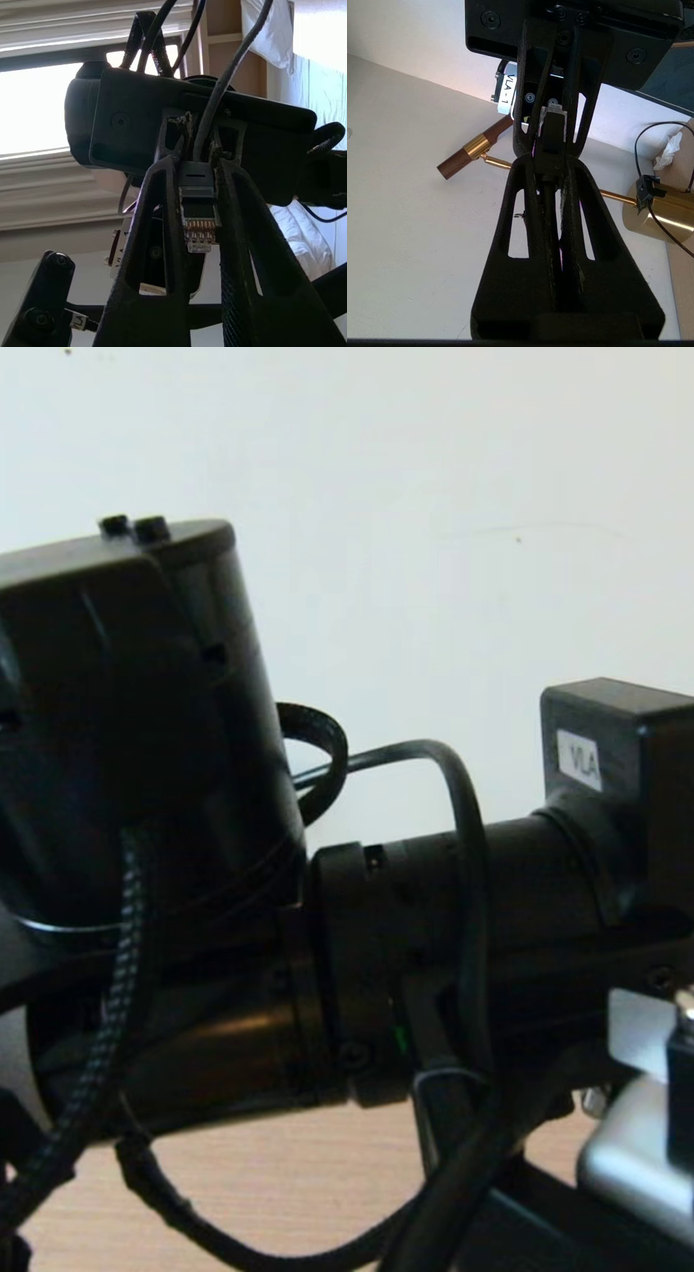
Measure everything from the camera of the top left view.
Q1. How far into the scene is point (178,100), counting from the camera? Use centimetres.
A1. 19.7 centimetres

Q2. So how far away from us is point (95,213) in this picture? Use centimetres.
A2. 264.0 centimetres

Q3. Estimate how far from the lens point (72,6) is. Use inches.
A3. 82.3 inches

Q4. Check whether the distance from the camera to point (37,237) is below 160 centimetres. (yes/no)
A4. no

